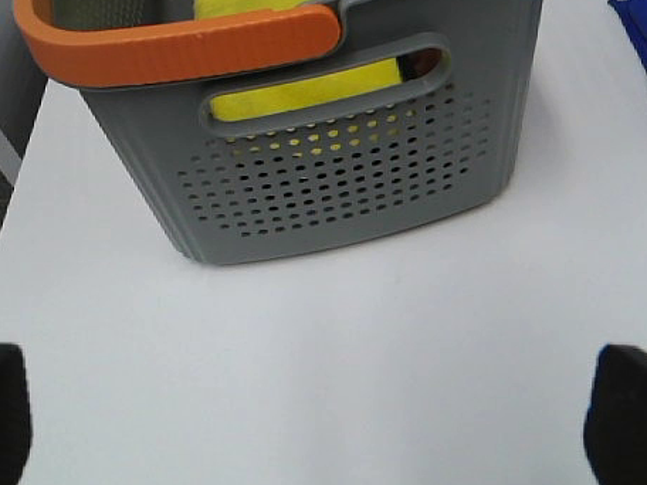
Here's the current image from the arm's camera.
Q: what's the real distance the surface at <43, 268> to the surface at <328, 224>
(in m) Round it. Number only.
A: 0.20
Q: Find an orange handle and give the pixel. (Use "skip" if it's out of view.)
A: <175, 41>
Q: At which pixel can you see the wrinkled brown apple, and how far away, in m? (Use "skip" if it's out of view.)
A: skip
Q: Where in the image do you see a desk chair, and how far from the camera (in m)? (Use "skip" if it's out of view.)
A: skip
